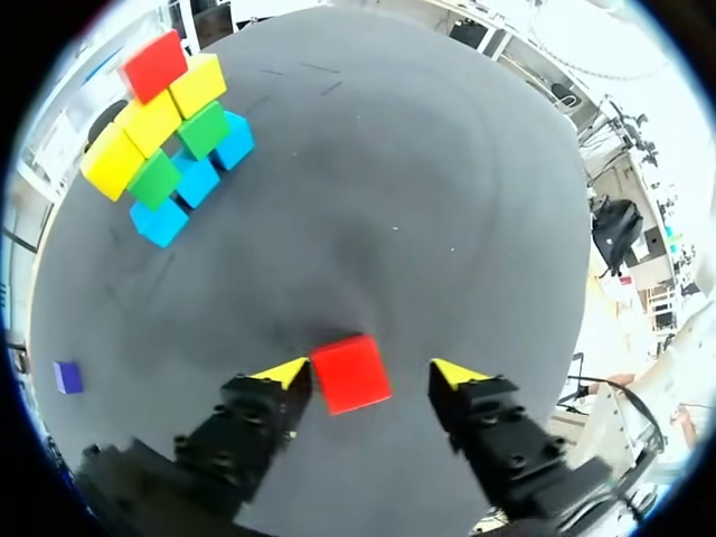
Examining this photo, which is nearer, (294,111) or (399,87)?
(294,111)

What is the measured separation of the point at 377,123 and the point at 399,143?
29 millimetres

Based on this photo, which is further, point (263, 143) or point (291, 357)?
point (263, 143)

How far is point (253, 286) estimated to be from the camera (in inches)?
5.05

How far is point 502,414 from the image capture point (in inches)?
2.41

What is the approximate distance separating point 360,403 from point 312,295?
0.07 metres

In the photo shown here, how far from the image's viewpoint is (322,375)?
96 millimetres

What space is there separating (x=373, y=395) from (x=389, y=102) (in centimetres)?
23.9

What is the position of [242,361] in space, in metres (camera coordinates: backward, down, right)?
(-0.117, 0.052, -0.074)

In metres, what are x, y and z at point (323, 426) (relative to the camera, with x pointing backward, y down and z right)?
(-0.116, 0.090, -0.026)

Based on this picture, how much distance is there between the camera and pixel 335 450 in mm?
112

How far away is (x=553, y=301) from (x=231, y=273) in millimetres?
254

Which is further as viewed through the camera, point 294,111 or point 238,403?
point 294,111

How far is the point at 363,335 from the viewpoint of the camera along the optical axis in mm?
132

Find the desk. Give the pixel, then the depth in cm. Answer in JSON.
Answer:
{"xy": [425, 200], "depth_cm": 16.0}

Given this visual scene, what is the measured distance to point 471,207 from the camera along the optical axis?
16.7 cm

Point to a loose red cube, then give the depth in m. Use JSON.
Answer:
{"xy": [350, 376], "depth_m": 0.097}

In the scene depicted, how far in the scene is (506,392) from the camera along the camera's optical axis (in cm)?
6.8

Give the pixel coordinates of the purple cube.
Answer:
[68,377]

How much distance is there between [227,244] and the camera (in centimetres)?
13.1
